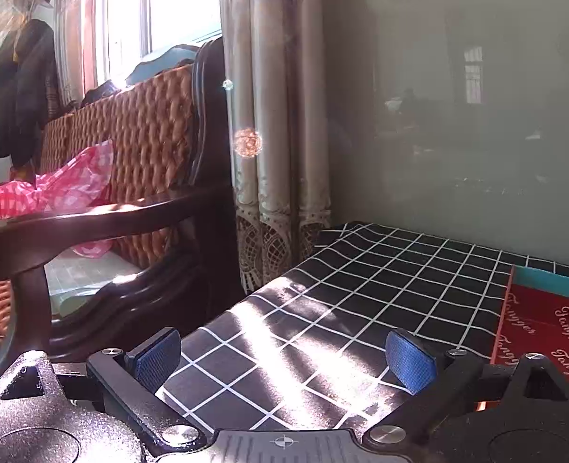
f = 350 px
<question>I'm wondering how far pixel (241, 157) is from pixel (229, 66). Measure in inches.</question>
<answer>6.8 inches</answer>
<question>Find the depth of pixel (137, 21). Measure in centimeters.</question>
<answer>117.7 centimeters</answer>
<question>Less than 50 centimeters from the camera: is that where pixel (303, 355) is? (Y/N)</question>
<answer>Y</answer>
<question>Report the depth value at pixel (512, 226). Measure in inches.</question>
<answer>19.2 inches</answer>
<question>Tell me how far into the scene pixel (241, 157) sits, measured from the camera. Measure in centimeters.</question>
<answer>60.6 centimeters</answer>
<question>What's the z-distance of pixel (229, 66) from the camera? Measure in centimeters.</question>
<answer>58.9 centimeters</answer>
